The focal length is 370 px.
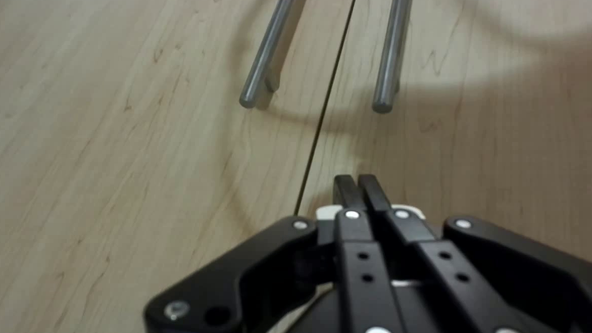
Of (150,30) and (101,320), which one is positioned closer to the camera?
(101,320)

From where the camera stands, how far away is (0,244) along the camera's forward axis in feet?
0.948

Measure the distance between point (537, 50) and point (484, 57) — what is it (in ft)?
0.111

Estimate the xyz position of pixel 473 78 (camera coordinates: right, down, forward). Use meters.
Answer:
(0.123, -0.062, 0.260)

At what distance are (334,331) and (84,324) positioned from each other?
223 millimetres

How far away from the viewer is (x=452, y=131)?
24.3cm

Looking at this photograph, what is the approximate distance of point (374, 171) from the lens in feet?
0.792

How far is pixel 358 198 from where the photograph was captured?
149mm

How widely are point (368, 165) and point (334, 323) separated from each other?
0.171m

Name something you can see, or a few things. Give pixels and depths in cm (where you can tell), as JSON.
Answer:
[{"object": "metal bar handle", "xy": [395, 45]}, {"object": "wood-grain cabinet door", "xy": [495, 150], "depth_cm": 22.9}, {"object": "matching door", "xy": [132, 150], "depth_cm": 30.4}]

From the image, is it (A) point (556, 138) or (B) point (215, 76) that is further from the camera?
(B) point (215, 76)

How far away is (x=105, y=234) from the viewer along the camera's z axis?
268 mm

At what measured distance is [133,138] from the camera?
310 mm

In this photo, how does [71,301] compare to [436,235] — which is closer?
[436,235]

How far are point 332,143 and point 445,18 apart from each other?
0.141 meters

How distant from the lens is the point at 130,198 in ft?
0.915

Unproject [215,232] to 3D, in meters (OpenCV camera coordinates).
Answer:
(-0.054, 0.044, 0.245)

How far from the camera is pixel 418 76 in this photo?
0.893 feet
